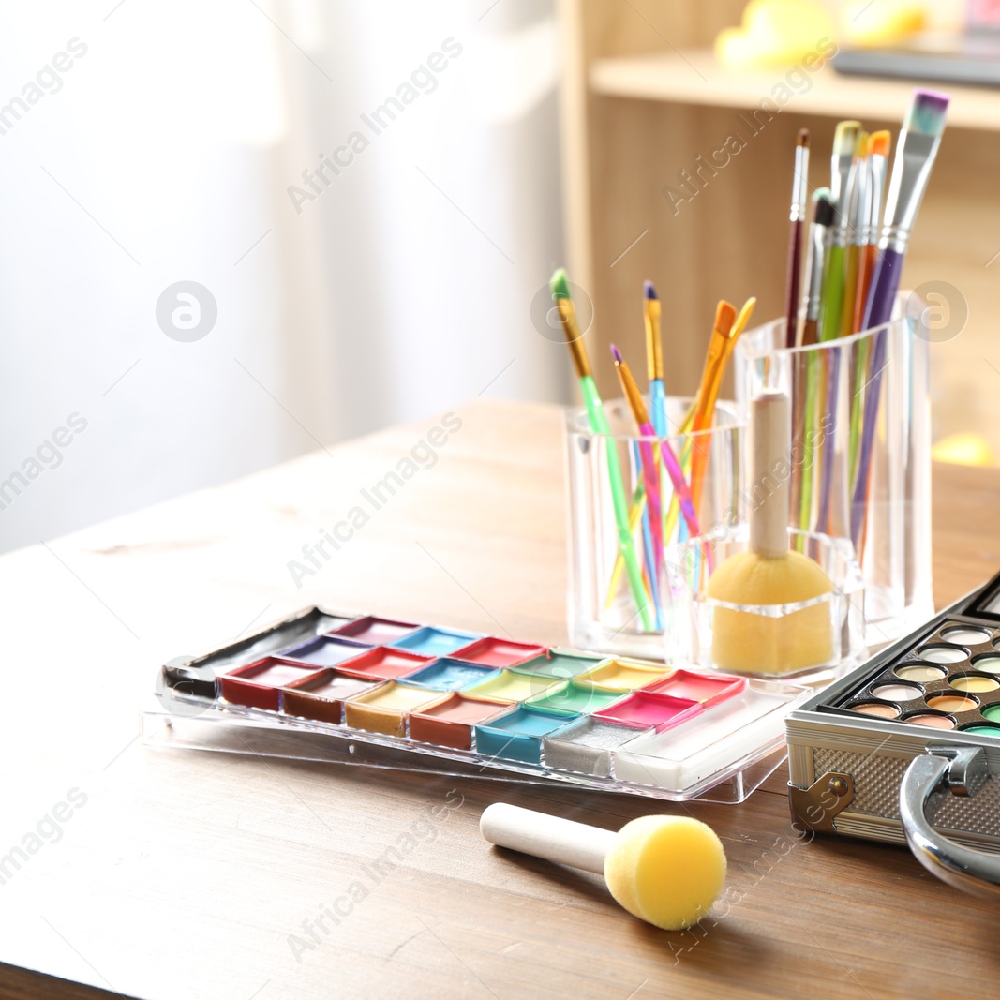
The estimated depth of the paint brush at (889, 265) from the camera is 31.3 inches.
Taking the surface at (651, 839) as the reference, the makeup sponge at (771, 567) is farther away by 4.6 inches.
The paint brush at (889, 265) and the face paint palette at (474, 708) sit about 8.1 inches from each other.
